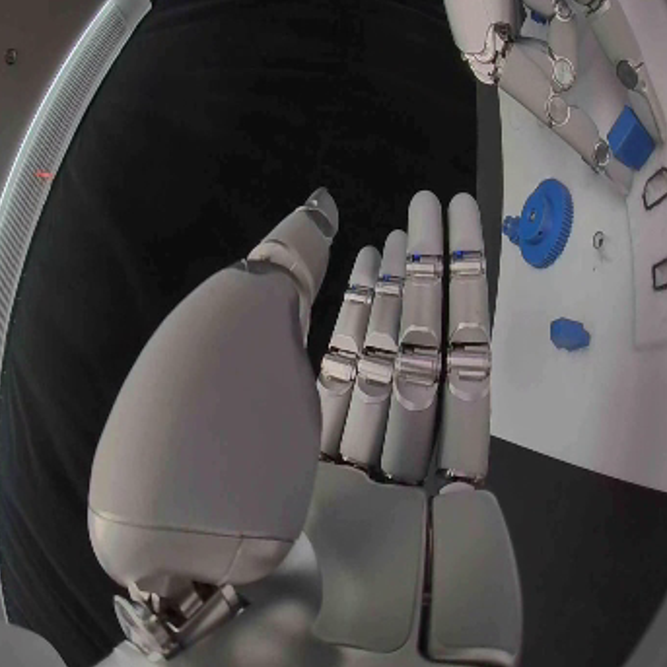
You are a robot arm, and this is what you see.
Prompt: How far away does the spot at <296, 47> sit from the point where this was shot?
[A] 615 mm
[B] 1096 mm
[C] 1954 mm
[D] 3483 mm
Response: [A]

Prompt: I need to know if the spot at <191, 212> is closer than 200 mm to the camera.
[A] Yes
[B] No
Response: [B]

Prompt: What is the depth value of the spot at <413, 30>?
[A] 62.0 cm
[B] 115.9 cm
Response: [A]

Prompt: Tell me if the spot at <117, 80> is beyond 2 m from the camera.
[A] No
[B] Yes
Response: [A]

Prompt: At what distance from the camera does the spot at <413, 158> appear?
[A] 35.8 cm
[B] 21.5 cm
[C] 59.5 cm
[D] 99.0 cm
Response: [C]

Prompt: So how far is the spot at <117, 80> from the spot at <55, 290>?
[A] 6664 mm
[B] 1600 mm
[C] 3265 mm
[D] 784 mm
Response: [D]

